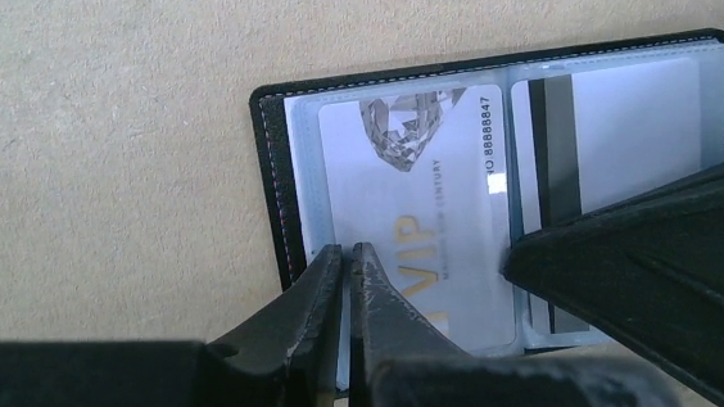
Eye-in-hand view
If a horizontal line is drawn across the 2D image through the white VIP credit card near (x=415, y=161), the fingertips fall below it.
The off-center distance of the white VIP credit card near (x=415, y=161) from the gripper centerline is 20 millimeters to the right.
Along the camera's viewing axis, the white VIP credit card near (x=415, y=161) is 149 millimeters out.
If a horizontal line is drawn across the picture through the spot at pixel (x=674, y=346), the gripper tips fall above it.
